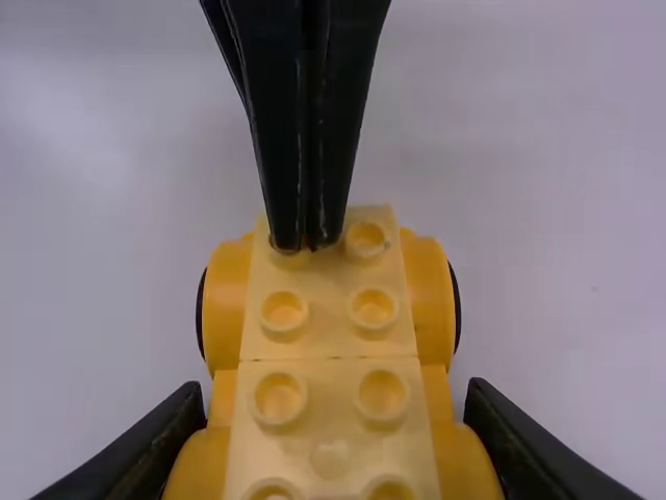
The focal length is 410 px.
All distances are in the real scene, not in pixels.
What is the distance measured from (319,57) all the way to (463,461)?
6.8 centimetres

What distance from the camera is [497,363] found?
113 millimetres

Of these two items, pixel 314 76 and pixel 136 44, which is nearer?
pixel 314 76

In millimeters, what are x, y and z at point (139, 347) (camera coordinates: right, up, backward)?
(-56, -27, -117)

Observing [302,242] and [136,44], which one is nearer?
[302,242]

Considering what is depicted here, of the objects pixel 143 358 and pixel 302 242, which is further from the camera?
pixel 143 358

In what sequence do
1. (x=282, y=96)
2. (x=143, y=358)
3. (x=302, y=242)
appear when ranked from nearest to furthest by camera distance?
(x=282, y=96) → (x=302, y=242) → (x=143, y=358)

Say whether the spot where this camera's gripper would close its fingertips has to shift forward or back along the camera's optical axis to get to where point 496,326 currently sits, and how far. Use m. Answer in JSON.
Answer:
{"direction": "forward", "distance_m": 0.025}

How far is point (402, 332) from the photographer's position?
0.241 ft

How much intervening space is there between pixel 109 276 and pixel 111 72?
0.445 feet

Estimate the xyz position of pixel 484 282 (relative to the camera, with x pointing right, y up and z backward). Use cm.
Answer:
(4.8, -0.9, -12.9)

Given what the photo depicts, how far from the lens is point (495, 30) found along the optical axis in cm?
23.5

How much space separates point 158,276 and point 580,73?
0.725ft

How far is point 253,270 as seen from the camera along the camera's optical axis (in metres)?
0.08

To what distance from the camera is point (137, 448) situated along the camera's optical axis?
2.53 inches

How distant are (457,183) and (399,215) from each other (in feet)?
0.10

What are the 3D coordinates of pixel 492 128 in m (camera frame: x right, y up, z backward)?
(0.070, 0.055, -0.178)

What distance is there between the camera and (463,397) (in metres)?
0.11

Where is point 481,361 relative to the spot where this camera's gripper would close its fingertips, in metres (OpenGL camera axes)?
(0.040, 0.005, -0.018)

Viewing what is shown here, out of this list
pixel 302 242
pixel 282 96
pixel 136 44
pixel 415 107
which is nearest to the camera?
pixel 282 96

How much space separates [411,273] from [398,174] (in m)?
0.08

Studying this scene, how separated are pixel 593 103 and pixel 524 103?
0.03 metres

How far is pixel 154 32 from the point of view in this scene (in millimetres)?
237

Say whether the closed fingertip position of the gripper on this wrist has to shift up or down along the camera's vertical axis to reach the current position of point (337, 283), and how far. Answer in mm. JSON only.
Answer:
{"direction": "up", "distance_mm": 29}

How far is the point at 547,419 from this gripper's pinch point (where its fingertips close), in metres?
0.06

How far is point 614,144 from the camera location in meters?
0.17

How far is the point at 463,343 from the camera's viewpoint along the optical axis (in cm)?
11.7
